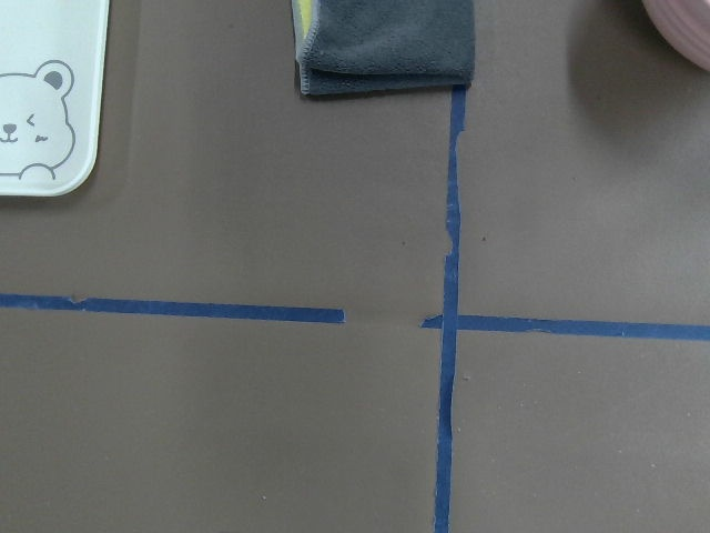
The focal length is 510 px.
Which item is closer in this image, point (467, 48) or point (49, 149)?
point (467, 48)

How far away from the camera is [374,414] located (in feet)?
1.14

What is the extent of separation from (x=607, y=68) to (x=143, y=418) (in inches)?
15.90

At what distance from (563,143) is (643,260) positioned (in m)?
0.10

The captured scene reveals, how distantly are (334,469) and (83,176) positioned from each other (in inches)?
10.63

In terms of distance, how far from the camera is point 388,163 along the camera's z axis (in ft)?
1.18

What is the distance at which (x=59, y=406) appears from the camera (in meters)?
0.36

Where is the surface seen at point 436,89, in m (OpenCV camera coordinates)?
(0.057, -0.124, 0.362)

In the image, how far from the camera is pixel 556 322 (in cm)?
34.4

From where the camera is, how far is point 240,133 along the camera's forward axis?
0.37 meters

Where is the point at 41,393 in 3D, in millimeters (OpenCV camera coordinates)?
(-224, 92, 364)

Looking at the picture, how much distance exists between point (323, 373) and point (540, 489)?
6.36 inches

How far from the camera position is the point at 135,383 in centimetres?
36.0

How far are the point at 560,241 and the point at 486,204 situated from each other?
5.5 centimetres

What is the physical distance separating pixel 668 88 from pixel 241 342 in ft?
1.12

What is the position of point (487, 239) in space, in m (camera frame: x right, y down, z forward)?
(0.090, -0.017, 0.351)

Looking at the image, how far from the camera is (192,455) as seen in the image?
353 mm

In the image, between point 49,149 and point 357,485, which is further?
point 49,149

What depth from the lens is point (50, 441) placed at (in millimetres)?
361

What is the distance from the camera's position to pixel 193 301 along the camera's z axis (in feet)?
1.19
